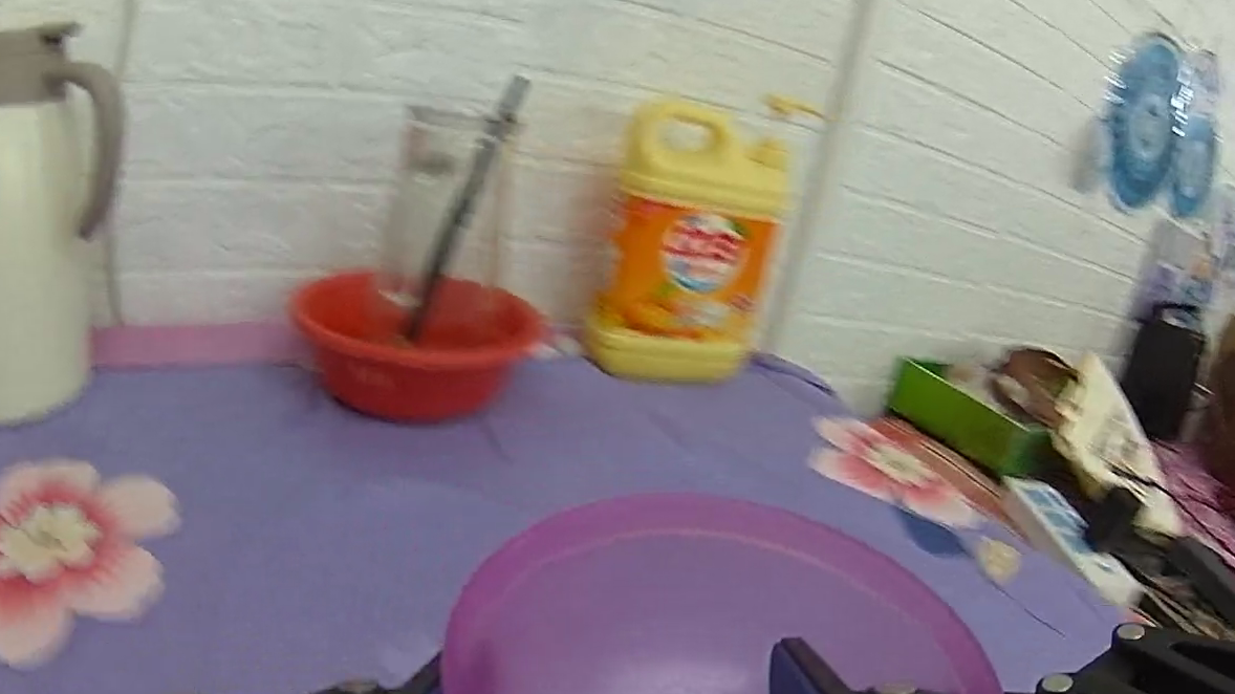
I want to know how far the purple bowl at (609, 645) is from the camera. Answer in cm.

Approximately 17.0 cm.

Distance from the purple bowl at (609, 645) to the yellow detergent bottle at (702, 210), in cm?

Approximately 49.8 cm.

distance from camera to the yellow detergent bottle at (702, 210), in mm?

Approximately 603 mm.

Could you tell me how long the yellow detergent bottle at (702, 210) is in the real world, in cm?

Approximately 23.5 cm.

